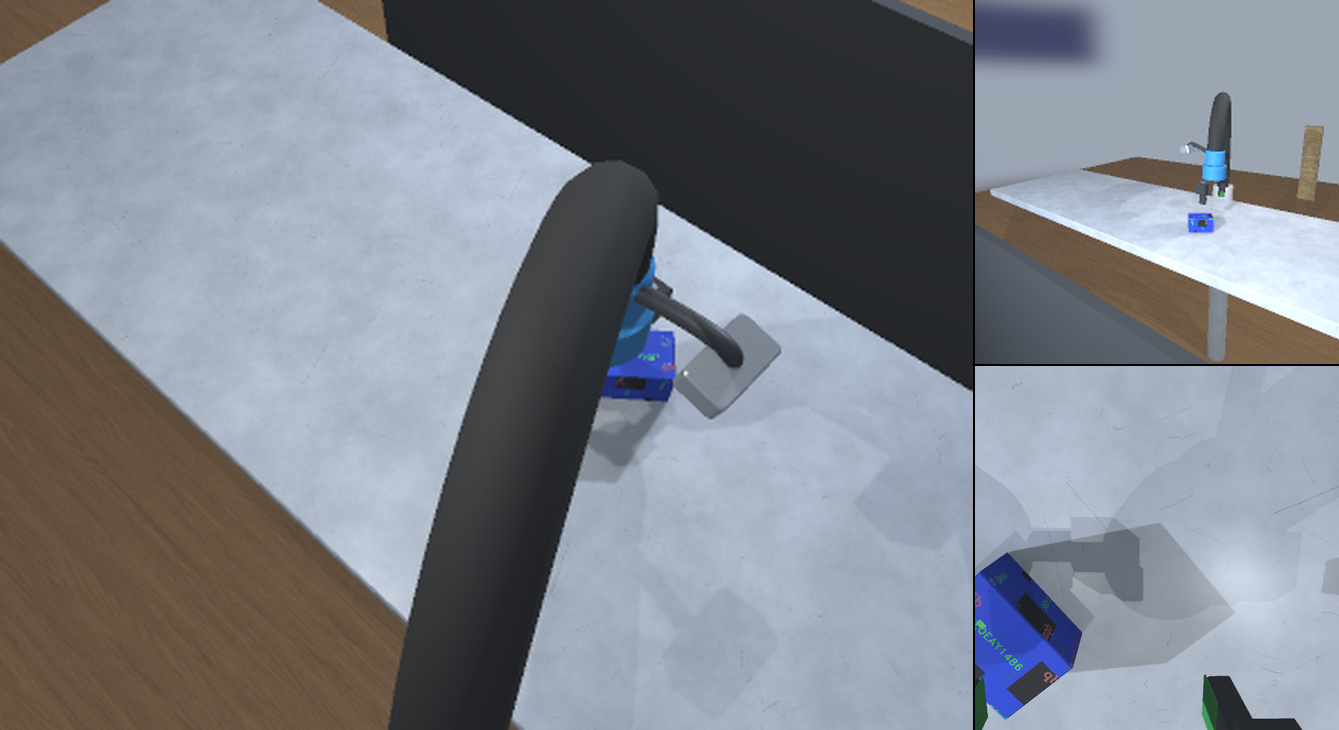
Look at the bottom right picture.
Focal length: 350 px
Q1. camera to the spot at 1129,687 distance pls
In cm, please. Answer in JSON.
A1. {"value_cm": 24.9}

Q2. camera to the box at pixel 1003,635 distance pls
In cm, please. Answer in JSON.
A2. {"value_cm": 18.6}

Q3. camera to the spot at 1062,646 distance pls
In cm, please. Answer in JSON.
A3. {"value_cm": 20.0}

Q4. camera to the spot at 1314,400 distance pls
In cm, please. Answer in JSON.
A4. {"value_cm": 21.6}

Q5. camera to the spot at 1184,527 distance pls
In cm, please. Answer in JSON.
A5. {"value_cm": 22.6}

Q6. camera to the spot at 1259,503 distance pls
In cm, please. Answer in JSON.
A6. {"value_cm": 22.7}

